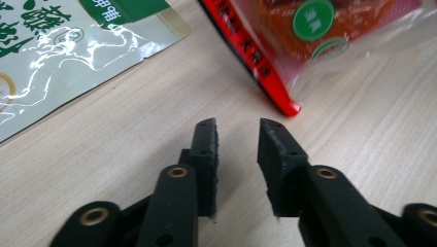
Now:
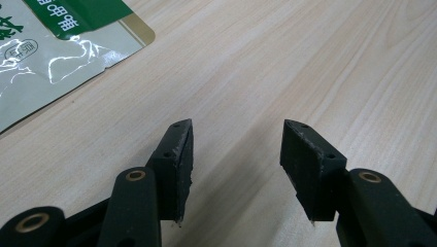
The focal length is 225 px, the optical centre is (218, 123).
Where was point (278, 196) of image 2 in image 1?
hidden
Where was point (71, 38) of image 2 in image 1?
[114, 28]
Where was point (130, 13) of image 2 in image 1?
[167, 7]
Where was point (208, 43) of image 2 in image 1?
hidden
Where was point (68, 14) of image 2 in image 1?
[111, 6]
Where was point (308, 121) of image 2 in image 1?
[335, 119]
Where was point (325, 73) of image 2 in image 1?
[352, 74]
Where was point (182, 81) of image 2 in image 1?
[216, 74]
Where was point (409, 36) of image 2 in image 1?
out of view
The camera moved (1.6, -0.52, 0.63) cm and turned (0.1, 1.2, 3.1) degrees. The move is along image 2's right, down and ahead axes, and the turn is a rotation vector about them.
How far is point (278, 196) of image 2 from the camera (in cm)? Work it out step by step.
Same point in image 1: hidden, so can't triangulate
Depth by eye ~ 12.0 cm
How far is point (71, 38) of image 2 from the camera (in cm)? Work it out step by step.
Same point in image 1: (114, 28)
Lens distortion: small
Without the rotation = (114, 28) rotated by (-0.1, -1.2, -3.1) degrees = (103, 33)
Shift in x = 103 - 71 = 32 px
Pixels from centre = 103 - 218 = -115 px
Depth = (focal length * move right - pixels from centre * move ahead) / shift = (225 * 1.6 - (-115) * 0.63) / 32 = (360 - (-72.45)) / 32 = 432.45 / 32 = 13.5 cm
